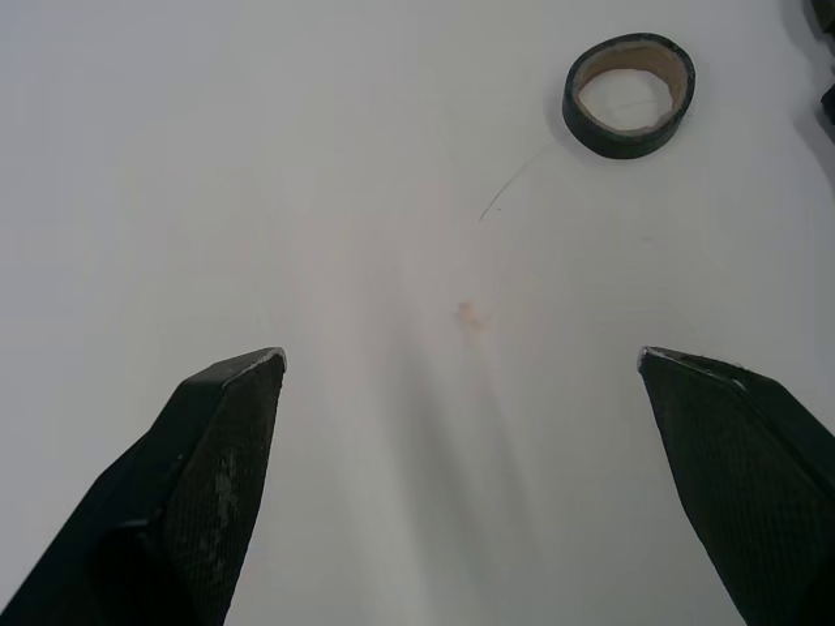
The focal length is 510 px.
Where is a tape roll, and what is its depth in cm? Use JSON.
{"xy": [628, 94], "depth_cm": 18.3}
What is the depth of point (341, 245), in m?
0.192
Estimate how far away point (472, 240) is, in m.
0.183
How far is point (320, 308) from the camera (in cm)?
18.9
